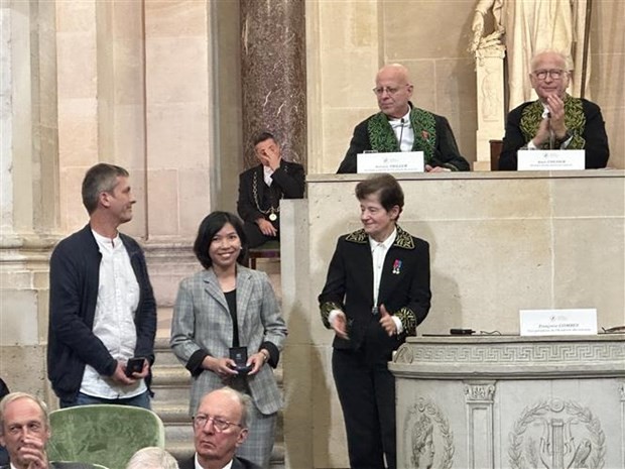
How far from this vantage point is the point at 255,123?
12070mm

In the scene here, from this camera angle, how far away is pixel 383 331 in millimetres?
7496

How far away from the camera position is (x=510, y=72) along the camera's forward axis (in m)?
12.8

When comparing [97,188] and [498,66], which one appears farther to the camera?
[498,66]

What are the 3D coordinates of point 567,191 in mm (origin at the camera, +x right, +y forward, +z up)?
(1325, 8461, 226)

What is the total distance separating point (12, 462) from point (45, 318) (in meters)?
3.09

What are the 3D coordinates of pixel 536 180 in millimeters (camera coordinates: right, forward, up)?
(1168, 8461, 283)

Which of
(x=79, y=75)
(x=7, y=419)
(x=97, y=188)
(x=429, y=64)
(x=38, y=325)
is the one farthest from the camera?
(x=429, y=64)

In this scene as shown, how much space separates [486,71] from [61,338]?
253 inches

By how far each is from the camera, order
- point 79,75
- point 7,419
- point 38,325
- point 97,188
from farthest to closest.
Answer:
point 79,75 → point 38,325 → point 97,188 → point 7,419

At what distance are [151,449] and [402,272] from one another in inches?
95.6

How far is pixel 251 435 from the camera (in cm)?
752

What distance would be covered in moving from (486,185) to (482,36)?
471 cm

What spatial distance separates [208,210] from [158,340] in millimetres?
2427

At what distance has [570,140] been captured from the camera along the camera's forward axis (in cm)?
842

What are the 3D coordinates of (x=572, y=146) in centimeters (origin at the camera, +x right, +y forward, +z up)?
(134, 841, 45)

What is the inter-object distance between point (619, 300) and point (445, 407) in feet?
6.82

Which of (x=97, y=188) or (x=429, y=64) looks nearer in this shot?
(x=97, y=188)

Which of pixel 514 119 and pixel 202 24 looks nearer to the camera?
pixel 514 119

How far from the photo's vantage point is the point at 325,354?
28.2 feet

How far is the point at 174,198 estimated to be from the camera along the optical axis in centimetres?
1176

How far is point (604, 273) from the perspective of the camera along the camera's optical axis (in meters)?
8.46

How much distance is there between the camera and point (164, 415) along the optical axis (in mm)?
8898
